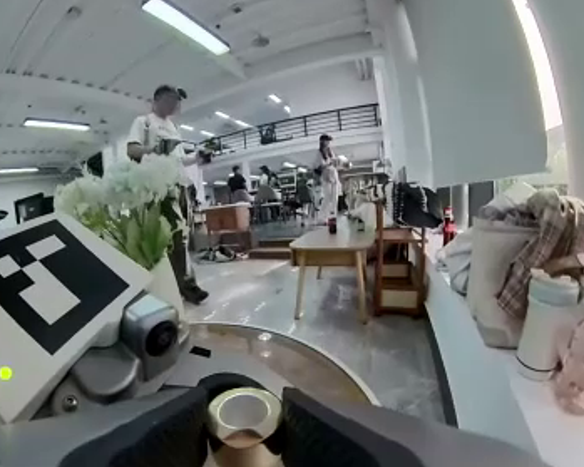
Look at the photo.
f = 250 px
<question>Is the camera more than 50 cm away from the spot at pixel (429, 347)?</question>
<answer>Yep.</answer>
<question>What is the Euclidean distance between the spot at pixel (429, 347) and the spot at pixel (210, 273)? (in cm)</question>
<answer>230.9</answer>
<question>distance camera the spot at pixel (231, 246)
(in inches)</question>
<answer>155.3</answer>
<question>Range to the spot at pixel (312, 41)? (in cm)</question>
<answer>316.7</answer>
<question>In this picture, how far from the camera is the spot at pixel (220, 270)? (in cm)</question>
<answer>289.9</answer>
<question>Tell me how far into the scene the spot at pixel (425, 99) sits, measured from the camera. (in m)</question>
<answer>1.985</answer>
